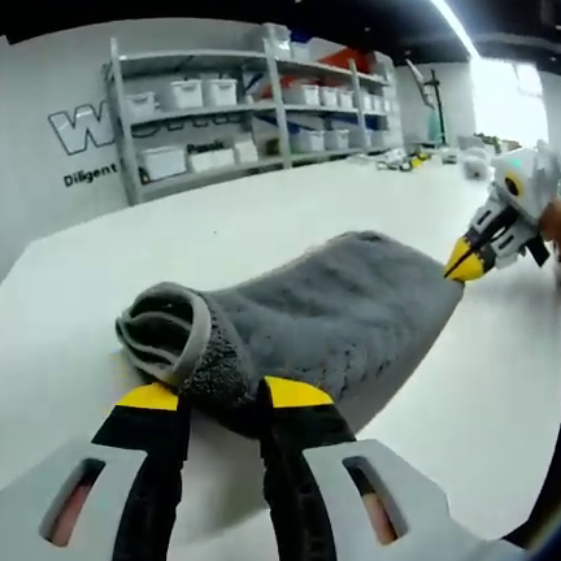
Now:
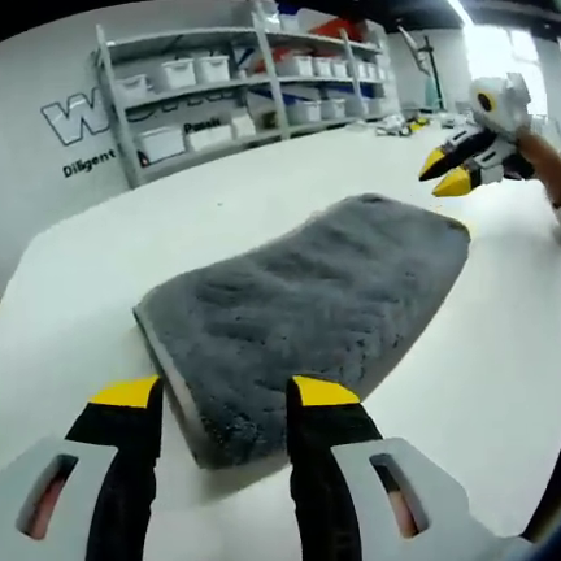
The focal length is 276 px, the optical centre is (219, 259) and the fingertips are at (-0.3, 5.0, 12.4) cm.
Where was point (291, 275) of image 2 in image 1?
[282, 311]
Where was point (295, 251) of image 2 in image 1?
[286, 287]
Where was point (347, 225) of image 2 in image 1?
[343, 263]
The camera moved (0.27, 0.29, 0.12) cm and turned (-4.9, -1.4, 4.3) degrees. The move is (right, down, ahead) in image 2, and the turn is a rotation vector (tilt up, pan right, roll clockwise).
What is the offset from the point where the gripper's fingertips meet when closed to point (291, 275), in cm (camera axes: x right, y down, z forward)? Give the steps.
In image 1: (282, 311)
Lens distortion: small
Without the rotation = (282, 311) rotated by (4.9, 1.4, -4.3) degrees = (291, 282)
Parallax in y = 282 - 275 = 7 px, too small to triangulate
Depth by eye: about 21.6 cm
Right of the camera: about 5.8 cm
Down from the camera: about 1.4 cm
From the fingertips = (right, down, depth) - fingertips = (5.8, 1.4, 21.6) - (-0.3, 5.0, 12.4) = (6.1, -3.6, 9.2) cm
Is that point where the fingertips would close? no
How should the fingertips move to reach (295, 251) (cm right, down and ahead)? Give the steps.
In image 1: (286, 287)
Lens distortion: small
Without the rotation = (286, 287) rotated by (4.9, 1.4, -4.3) degrees = (294, 258)
Parallax in y = 258 - 251 = 7 px, too small to triangulate
Depth by eye: about 24.2 cm
Right of the camera: about 6.9 cm
Down from the camera: about -0.7 cm
From the fingertips = (right, down, depth) - fingertips = (6.9, -0.7, 24.2) - (-0.3, 5.0, 12.4) = (7.2, -5.7, 11.8) cm
Is that point where the fingertips would close? no
